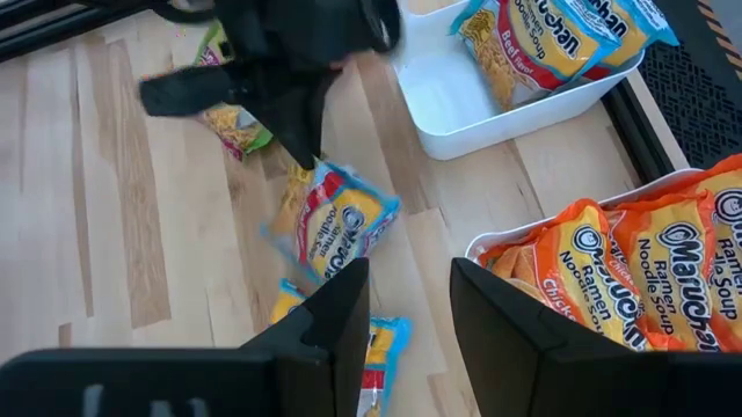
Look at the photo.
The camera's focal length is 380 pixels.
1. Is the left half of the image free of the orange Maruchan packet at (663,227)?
yes
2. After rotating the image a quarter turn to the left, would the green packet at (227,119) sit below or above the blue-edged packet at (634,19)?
below
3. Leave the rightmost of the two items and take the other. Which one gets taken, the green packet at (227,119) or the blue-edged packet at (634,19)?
the green packet
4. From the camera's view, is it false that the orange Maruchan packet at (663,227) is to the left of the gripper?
yes
